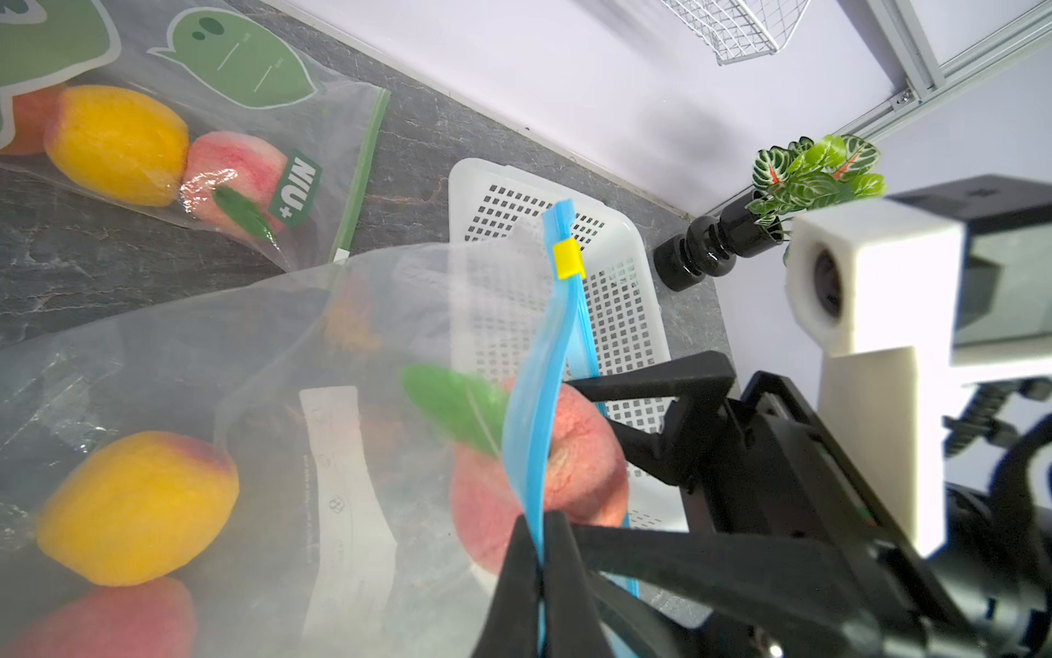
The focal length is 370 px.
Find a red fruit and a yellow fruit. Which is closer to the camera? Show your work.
Red fruit: pixel (126, 622), depth ≈ 18.6 cm
Yellow fruit: pixel (115, 138), depth ≈ 23.6 cm
Comparison: 18.6 < 23.6
Answer: red fruit
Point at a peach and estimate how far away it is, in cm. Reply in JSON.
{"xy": [235, 160], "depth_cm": 26.9}
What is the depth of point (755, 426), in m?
0.125
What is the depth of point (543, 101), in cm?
57.7
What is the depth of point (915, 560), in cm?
8.3
